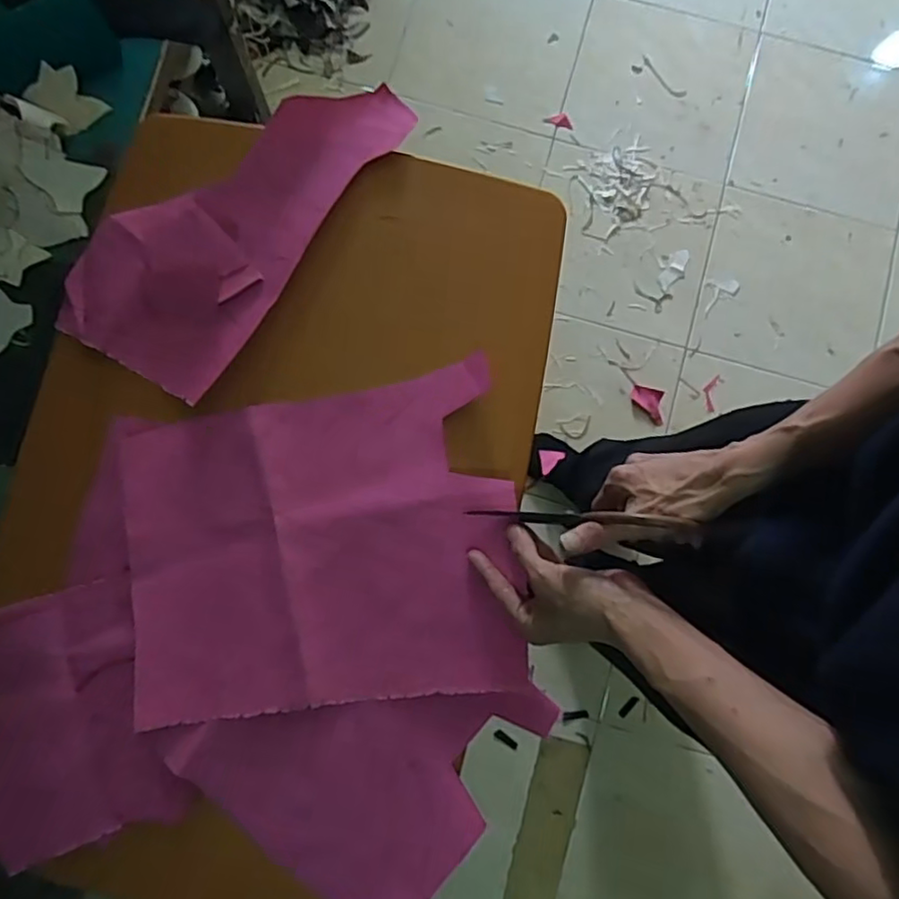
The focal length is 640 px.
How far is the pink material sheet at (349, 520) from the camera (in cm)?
59.0
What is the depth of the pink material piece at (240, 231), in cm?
66.1
